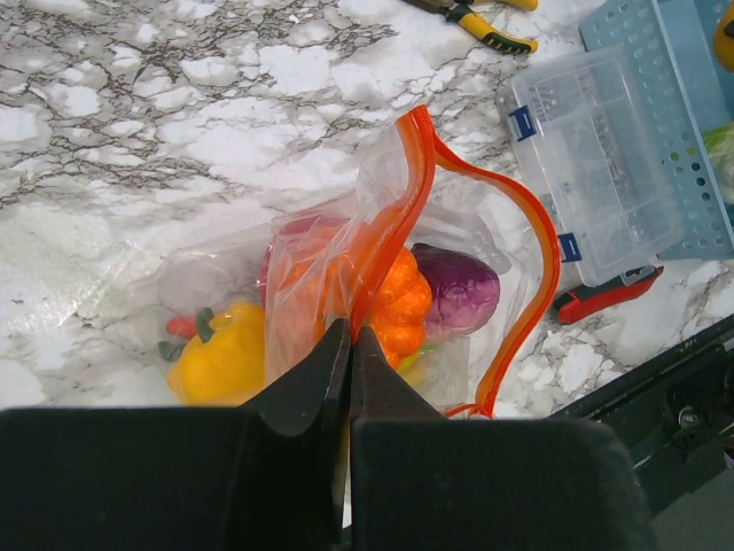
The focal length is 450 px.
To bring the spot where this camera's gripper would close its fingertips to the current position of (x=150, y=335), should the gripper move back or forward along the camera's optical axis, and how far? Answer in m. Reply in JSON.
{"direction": "forward", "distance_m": 0.161}

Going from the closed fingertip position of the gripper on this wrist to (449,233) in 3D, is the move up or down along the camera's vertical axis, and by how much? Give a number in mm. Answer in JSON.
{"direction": "up", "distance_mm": 46}

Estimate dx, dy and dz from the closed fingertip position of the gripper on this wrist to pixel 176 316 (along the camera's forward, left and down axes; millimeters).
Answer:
(168, 131, 6)

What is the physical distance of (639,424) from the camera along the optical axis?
465 mm

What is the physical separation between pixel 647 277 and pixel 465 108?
0.804 ft

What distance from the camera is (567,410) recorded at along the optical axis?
1.425 feet

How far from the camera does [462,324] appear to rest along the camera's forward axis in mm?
249

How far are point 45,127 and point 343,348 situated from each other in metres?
0.300

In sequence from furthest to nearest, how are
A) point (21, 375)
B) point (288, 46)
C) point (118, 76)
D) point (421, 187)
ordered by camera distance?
point (288, 46), point (118, 76), point (21, 375), point (421, 187)

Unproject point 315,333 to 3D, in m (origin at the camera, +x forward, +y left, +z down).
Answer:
(0.161, 0.019, 0.019)

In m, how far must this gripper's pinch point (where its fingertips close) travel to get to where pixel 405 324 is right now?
0.054

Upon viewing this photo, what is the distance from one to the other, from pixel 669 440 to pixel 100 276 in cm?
56.0

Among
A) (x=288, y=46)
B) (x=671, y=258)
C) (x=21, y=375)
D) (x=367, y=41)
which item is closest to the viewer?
(x=21, y=375)

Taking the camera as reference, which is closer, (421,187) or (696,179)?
(421,187)

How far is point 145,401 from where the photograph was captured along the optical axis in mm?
307

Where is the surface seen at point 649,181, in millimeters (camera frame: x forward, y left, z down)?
(437, -275, -97)

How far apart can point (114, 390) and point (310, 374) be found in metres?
0.265

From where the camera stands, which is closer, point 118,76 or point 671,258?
point 118,76

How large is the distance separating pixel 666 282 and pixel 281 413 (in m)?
0.539

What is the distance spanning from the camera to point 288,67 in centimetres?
35.6

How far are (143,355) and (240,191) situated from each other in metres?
0.136

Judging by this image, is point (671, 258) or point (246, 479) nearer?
point (246, 479)

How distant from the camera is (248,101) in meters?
0.344

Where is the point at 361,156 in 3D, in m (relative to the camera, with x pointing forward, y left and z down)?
(0.373, 0.007, -0.103)

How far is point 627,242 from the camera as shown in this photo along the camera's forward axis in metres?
0.417

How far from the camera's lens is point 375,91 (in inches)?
15.02

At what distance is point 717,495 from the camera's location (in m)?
0.493
